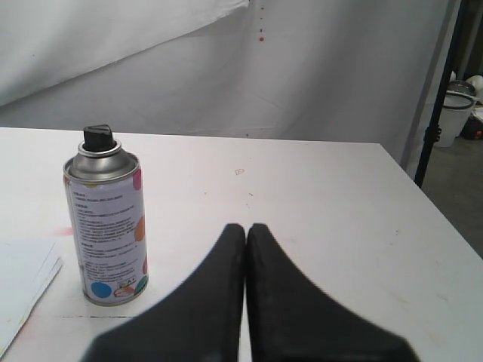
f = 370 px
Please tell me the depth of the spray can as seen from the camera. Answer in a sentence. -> The spray can sits about 30 centimetres away.
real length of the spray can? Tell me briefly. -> Probably 16 centimetres.
